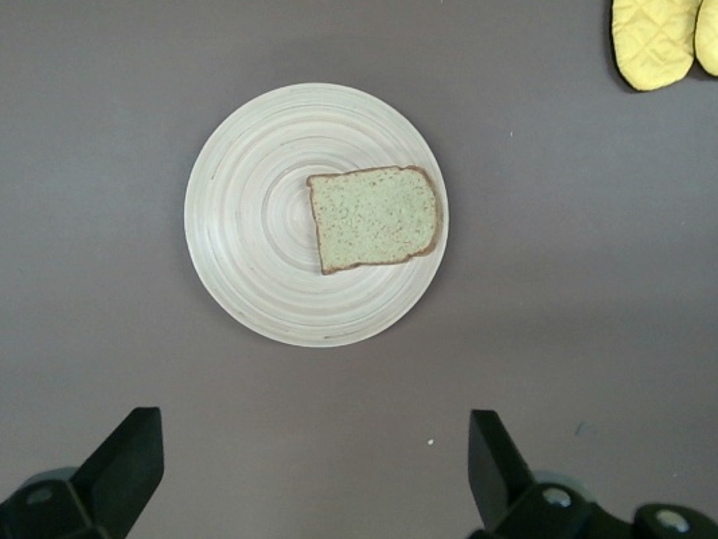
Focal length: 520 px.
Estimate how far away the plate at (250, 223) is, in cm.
60.5
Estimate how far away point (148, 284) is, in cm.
63.9
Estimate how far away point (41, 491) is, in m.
0.107
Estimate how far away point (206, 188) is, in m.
0.603
